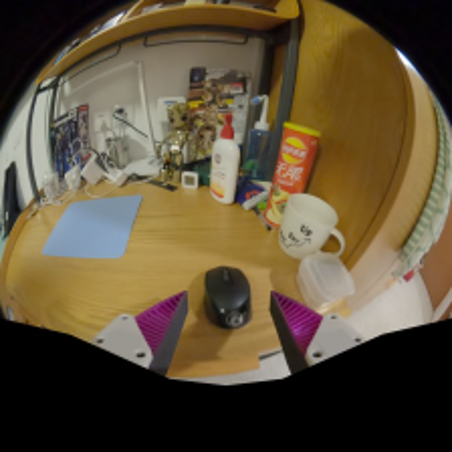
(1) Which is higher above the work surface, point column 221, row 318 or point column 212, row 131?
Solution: Point column 212, row 131
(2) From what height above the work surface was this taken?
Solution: About 230 millimetres
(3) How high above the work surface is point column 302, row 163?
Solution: About 148 millimetres
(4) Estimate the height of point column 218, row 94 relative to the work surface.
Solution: About 256 millimetres
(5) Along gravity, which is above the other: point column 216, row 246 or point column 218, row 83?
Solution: Point column 218, row 83
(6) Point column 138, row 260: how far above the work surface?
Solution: About 0 millimetres
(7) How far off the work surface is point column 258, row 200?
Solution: About 23 millimetres
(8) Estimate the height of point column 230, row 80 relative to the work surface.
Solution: About 311 millimetres
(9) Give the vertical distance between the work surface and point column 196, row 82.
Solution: About 299 millimetres
